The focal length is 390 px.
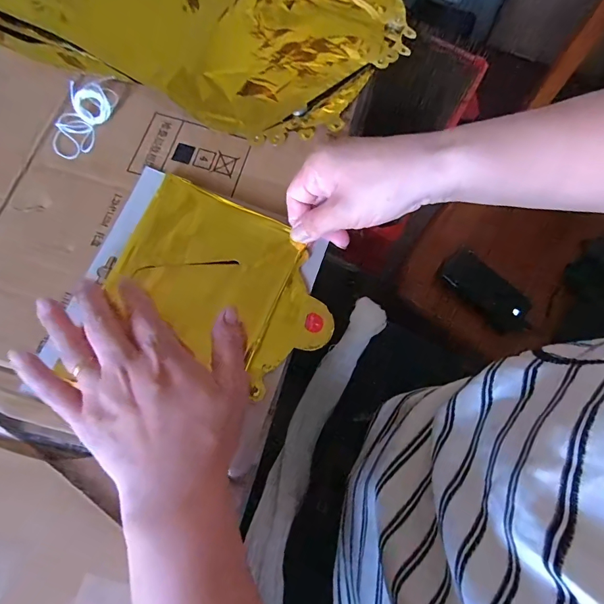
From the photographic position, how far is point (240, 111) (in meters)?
0.348

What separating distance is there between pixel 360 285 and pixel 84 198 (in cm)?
47.7

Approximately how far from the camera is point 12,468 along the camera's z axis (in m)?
0.250

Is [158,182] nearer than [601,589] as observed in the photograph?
No

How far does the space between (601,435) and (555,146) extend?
173 millimetres

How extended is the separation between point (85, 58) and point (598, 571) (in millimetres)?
495

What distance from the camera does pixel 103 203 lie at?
313 mm

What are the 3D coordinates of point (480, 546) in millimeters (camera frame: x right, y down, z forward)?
(97, 132, 209)

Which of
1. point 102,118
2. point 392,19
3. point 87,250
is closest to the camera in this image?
point 87,250

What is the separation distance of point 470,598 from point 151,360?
208 millimetres

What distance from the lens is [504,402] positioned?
0.275 m

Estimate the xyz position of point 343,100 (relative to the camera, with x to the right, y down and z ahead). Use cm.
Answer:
(3.8, -18.6, 35.7)

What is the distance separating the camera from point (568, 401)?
218mm

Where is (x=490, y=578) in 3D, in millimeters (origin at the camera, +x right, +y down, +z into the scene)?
(93, 136, 191)

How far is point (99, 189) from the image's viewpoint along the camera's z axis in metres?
0.315

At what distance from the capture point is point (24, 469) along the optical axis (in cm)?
25.0

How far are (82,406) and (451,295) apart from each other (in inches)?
23.74

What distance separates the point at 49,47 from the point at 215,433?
1.242ft

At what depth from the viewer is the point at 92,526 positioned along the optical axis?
0.241 meters

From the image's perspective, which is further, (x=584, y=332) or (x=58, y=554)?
(x=584, y=332)

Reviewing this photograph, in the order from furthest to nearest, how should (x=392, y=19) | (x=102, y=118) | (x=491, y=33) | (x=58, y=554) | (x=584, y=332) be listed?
(x=491, y=33), (x=584, y=332), (x=392, y=19), (x=102, y=118), (x=58, y=554)

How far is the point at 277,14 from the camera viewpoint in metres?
0.389
